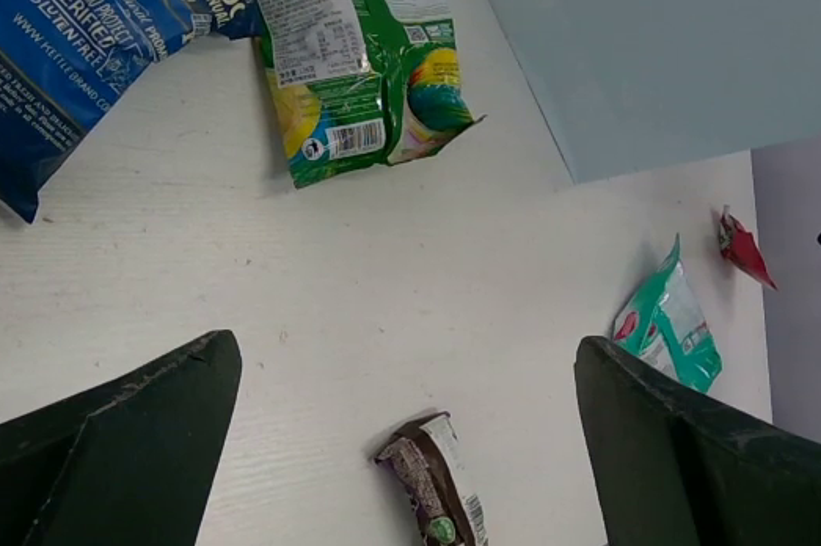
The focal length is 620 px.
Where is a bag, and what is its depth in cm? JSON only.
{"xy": [360, 57], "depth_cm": 32.9}
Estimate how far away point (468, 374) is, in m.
0.43
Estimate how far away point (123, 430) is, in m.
0.10
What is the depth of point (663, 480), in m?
0.09
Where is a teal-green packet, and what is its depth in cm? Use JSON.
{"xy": [660, 327], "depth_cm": 54.4}
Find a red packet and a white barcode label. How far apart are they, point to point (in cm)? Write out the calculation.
Red packet: pixel (740, 248), depth ≈ 64.9 cm
White barcode label: pixel (363, 138), depth ≈ 34.0 cm
Offset across the image ≈ 37.0 cm
Depth offset = 64.9 - 34.0 = 30.9 cm
Distance = √(offset across the image² + depth offset²) = √(37.0² + 30.9²) = 48.2 cm
